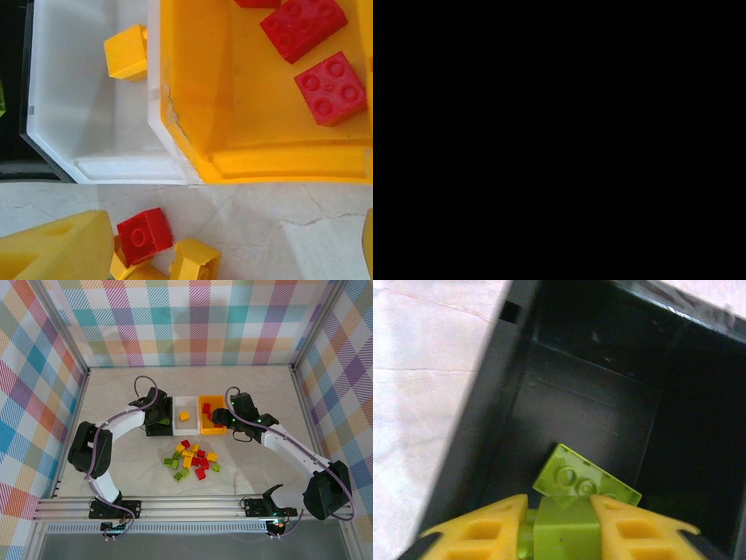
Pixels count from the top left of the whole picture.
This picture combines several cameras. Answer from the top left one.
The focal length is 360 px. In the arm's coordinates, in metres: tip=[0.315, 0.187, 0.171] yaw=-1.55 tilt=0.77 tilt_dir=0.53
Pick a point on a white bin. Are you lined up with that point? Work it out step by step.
White bin: pixel (80, 9)
Spot straight below the gripper: (341, 189)
Gap right in the picture ≈ -0.198 m
Gap up in the picture ≈ 0.147 m
Picture right, in the arm's axes = (cos(yaw), sin(yaw)) = (cos(-1.55), sin(-1.55)) = (0.021, -1.000)
Picture up, in the arm's axes = (-sin(yaw), cos(yaw)) = (1.000, 0.021)
Move = gap right * picture right + gap up * picture up = -0.198 * (0.021, -1.000) + 0.147 * (1.000, 0.021) = (0.143, 0.201) m
Goal = tip + move = (0.315, 0.187) + (0.143, 0.201) = (0.458, 0.388) m
Length of the move = sqrt(0.143^2 + 0.201^2) = 0.247 m
Lined up (within 0.02 m)? 0.247 >= 0.02, so no
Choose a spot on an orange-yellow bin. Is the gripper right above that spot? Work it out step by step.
Orange-yellow bin: pixel (189, 55)
Spot straight below the gripper: (341, 189)
Gap right in the picture ≈ -0.077 m
Gap up in the picture ≈ 0.085 m
Picture right, in the arm's axes = (cos(yaw), sin(yaw)) = (cos(-1.55), sin(-1.55)) = (0.021, -1.000)
Picture up, in the arm's axes = (-sin(yaw), cos(yaw)) = (1.000, 0.021)
Move = gap right * picture right + gap up * picture up = -0.077 * (0.021, -1.000) + 0.085 * (1.000, 0.021) = (0.083, 0.079) m
Goal = tip + move = (0.315, 0.187) + (0.083, 0.079) = (0.398, 0.266) m
Length of the move = sqrt(0.083^2 + 0.079^2) = 0.115 m
Lined up (within 0.02 m)? 0.115 >= 0.02, so no
